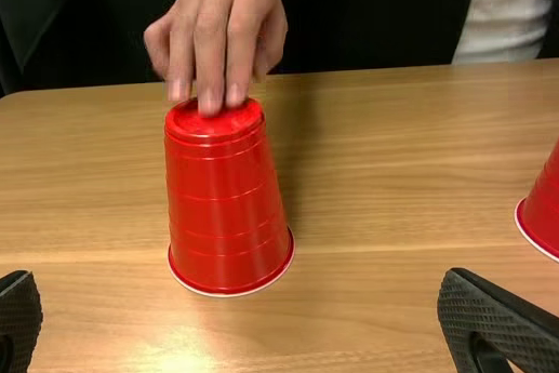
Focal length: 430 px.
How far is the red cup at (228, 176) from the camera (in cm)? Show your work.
Real size ≈ 12.4 cm
Endpoints: (226, 109), (232, 295)
Size in pixels = sqrt((232 - 226)^2 + (295 - 109)^2) = 186 px
Depth = focal length * real size / size in pixels = 430 * 12.4 / 186 = 28.7 cm
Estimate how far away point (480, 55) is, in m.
0.63
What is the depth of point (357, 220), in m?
0.34
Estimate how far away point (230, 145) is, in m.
0.24
